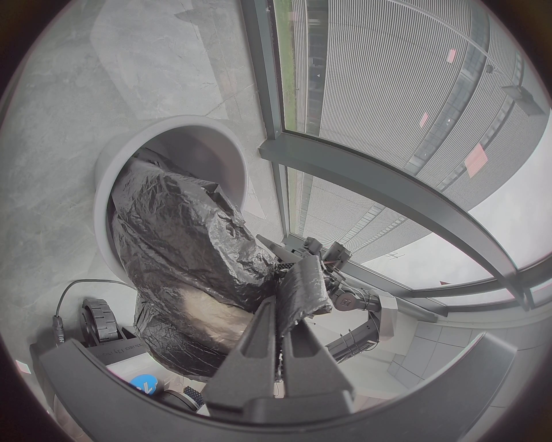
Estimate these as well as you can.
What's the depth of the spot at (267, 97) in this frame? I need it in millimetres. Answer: 440
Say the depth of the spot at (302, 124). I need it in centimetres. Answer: 57.2
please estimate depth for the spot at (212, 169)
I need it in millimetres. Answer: 239
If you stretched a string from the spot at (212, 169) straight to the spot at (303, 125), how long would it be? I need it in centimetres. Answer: 52.1
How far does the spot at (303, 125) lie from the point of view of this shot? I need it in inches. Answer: 22.7
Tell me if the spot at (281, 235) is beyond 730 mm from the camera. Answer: Yes
